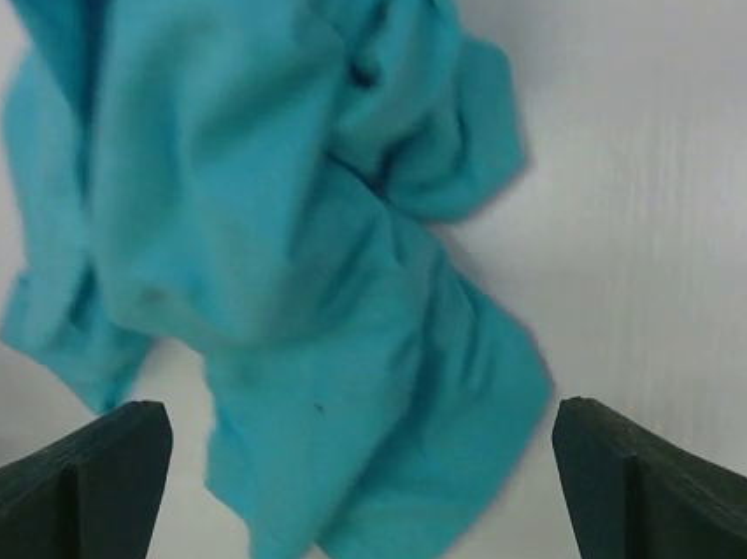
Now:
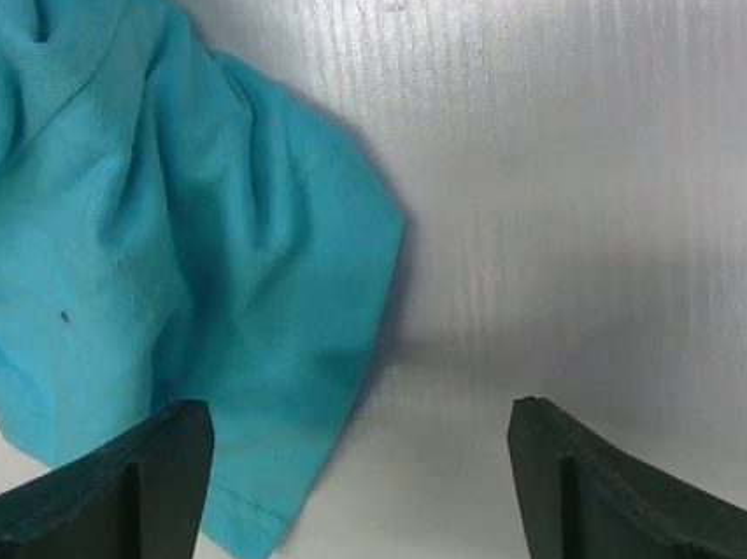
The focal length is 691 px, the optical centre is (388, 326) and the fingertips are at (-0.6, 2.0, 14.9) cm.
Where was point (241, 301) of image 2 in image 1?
[436, 419]
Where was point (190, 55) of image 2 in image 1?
[449, 275]
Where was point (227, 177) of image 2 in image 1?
[453, 345]
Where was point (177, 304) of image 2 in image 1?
[404, 413]
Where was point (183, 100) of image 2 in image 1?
[444, 300]
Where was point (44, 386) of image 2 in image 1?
[257, 451]
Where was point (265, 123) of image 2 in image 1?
[480, 319]
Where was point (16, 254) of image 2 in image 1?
[292, 364]
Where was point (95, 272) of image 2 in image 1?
[374, 386]
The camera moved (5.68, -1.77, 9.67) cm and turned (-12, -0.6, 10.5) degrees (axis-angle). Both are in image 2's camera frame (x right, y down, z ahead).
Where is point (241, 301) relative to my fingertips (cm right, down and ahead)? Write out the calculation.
In image 1: (436, 419)
Lens distortion: small
Corrected for the turn = (436, 419) rotated by (12, 0.6, -10.5) degrees = (446, 264)
Shift in x = 446 - 241 = 205 px
Pixels from centre = 446 - 388 = 58 px
Depth = (focal length × move right - pixels from centre × move ahead) / shift = (691 × 5.68 - 58 × 9.67) / 205 = (3924.88 - 560.86) / 205 = 3364.02 / 205 = 16.4 cm
Right of the camera = (x - centre x) × depth / focal length = (241 - 388) × 16.4 / 691 = -3.5 cm
Down from the camera = (y - centre y) × depth / focal length = (301 - 326) × 16.4 / 691 = -0.6 cm
From the fingertips = (right, down, depth) - fingertips = (-3.5, -0.6, 16.4) - (-0.6, 2.0, 14.9) = (-2.9, -2.6, 1.5) cm
Would closing now pinch that exact spot? no
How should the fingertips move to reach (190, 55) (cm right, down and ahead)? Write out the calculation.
In image 1: (449, 275)
Lens distortion: small
Corrected for the turn = (449, 275) rotated by (12, 0.6, -10.5) degrees = (435, 114)
Shift in x = 435 - 190 = 245 px
Pixels from centre = 435 - 388 = 47 px
Depth = (focal length × move right - pixels from centre × move ahead) / shift = (691 × 5.68 - 47 × 9.67) / 245 = (3924.88 - 454.49) / 245 = 3470.39 / 245 = 14.2 cm
Right of the camera = (x - centre x) × depth / focal length = (190 - 388) × 14.2 / 691 = -4.1 cm
Down from the camera = (y - centre y) × depth / focal length = (55 - 326) × 14.2 / 691 = -5.6 cm
From the fingertips = (right, down, depth) - fingertips = (-4.1, -5.6, 14.2) - (-0.6, 2.0, 14.9) = (-3.5, -7.6, -0.7) cm
Would closing now pinch that exact spot? no
